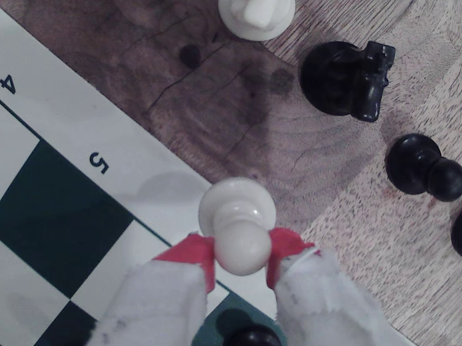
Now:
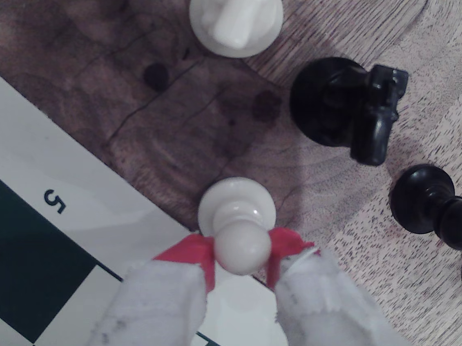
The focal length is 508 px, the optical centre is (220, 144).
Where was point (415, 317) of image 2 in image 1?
[411, 274]
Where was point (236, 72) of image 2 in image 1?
[256, 52]
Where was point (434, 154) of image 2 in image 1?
[423, 125]
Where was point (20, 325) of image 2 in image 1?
[58, 282]
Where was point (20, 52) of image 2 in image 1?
[72, 34]
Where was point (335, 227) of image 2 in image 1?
[340, 187]
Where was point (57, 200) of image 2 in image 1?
[101, 162]
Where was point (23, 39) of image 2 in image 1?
[74, 23]
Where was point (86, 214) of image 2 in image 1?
[127, 174]
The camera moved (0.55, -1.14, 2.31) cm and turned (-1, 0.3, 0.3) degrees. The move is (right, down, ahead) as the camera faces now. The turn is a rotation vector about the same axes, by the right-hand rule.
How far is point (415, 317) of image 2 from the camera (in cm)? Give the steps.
Match in image 1: (411, 274)
Lens distortion: too large to triangulate
Estimated depth ≈ 13.1 cm
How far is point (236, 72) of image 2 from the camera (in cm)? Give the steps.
Match in image 1: (256, 52)
Lens distortion: small
With the camera's turn undone = (256, 52) rotated by (1, -0.3, -0.3) degrees = (253, 43)
Shift in y = 43 − 72 = -29 px
Pixels from centre = 43 − 144 = -101 px
Depth = (focal length × move down − pixels from centre × move ahead) / shift = (508 × (-1.14) − (-101) × 2.31) / (-29) = (-579.12 − (-233.31)) / (-29) = -345.81 / (-29) = 11.9 cm
